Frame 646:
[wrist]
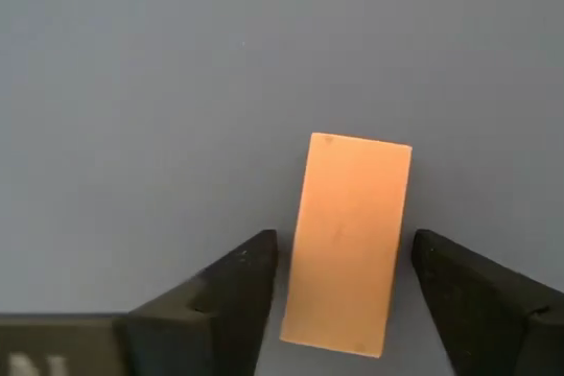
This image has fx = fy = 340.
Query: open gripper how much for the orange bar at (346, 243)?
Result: About 1.1 inches.
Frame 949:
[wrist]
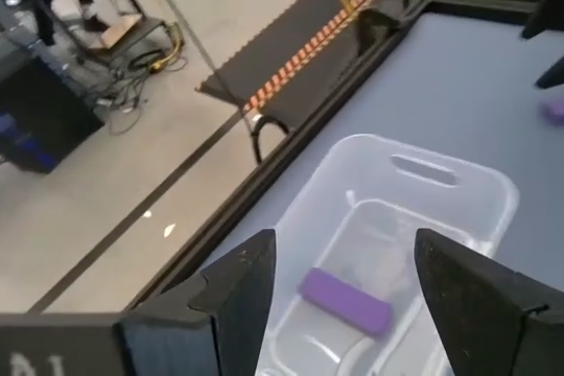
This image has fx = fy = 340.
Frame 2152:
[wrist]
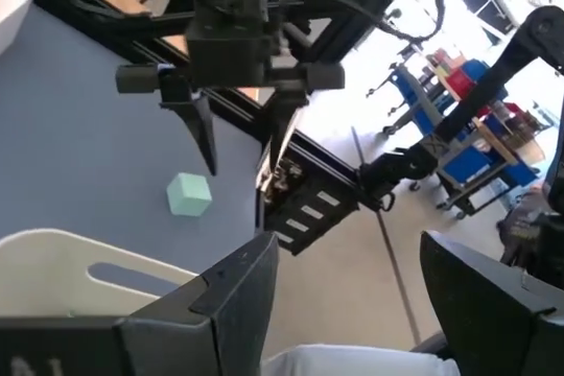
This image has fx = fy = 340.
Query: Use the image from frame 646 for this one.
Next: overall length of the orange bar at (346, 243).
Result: I'd guess 2.2 inches.
